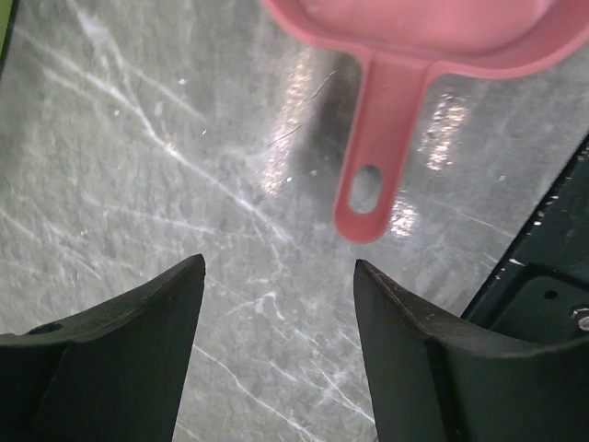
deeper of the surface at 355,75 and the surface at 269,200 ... the surface at 269,200
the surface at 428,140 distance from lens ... 18.7 centimetres
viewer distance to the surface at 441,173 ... 19.2 centimetres
